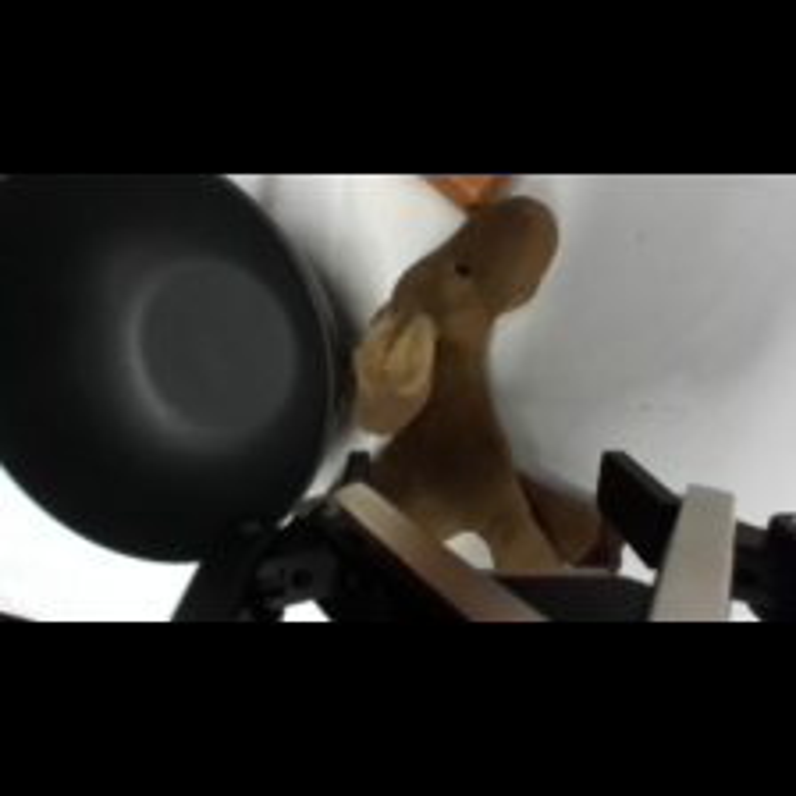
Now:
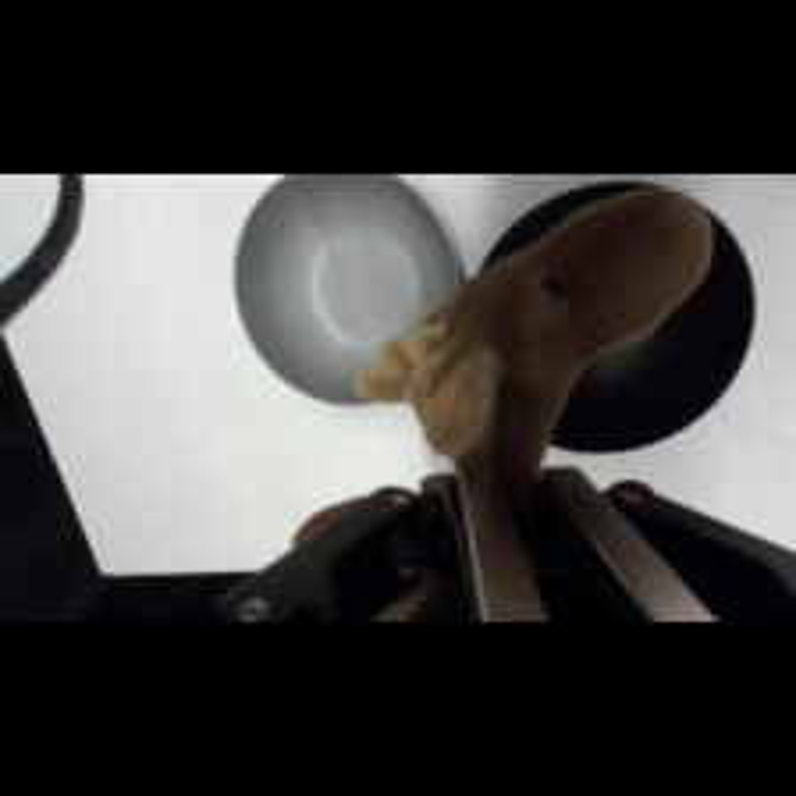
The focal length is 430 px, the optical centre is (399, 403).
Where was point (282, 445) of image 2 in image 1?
out of view
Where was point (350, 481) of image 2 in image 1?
out of view
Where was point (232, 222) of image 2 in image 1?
out of view
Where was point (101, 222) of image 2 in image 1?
out of view
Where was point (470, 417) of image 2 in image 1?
moved
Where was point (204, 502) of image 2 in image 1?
out of view
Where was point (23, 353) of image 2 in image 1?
out of view
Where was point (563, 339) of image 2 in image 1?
moved
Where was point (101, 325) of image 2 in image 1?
out of view
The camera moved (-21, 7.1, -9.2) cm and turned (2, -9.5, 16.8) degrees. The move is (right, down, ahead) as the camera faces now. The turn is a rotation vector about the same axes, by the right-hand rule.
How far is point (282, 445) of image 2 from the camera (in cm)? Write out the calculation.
Same point in image 1: out of view, so can't triangulate
Depth ≈ 43.3 cm
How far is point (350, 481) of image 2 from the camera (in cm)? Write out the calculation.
Same point in image 1: out of view, so can't triangulate
Depth ≈ 42.6 cm
